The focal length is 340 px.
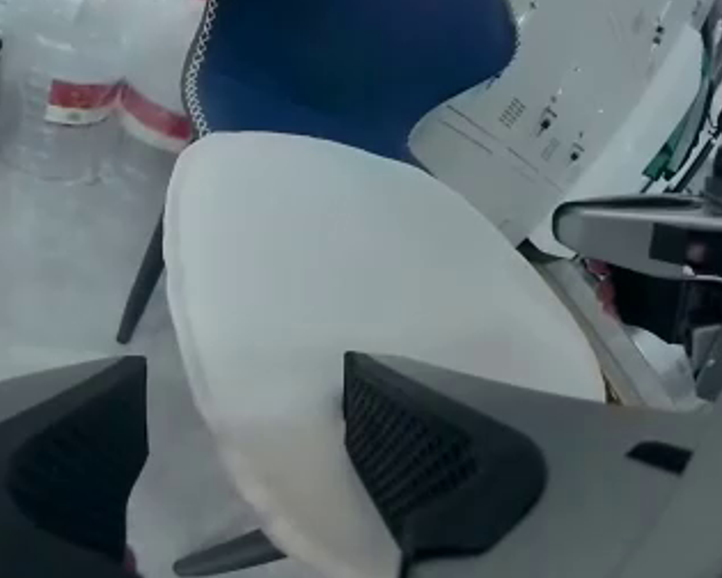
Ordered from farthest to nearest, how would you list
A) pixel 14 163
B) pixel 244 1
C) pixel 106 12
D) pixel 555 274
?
1. pixel 555 274
2. pixel 14 163
3. pixel 106 12
4. pixel 244 1

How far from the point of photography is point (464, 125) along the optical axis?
727 millimetres

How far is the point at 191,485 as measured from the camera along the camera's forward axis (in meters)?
0.525

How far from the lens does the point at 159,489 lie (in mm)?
488

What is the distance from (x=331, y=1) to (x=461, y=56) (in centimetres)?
23.6

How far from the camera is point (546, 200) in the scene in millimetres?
1256

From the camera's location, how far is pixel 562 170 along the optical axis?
3.746ft

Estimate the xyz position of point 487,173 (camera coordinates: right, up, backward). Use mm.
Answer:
(350, 293, -920)

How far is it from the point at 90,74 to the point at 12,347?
51.0 cm

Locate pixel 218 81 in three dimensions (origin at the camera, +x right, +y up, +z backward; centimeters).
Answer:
(-13.3, 20.3, -27.9)

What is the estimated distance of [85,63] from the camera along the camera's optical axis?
1.269 feet

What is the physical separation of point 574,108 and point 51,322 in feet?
4.422

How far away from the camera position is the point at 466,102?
0.674 m

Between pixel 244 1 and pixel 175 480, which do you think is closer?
pixel 244 1

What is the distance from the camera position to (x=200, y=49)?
254mm

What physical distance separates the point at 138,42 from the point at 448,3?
54.7 centimetres

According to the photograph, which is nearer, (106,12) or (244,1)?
(244,1)

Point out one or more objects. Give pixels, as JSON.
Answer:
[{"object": "cushion", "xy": [370, 276]}]
